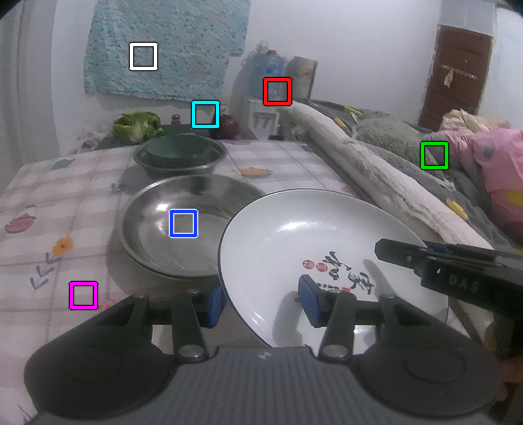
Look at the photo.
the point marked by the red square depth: 71 inches.
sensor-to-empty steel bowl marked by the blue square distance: 12 inches.
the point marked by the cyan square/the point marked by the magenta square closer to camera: The point marked by the magenta square.
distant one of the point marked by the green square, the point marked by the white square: The point marked by the white square.
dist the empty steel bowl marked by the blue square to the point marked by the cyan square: 76 inches.
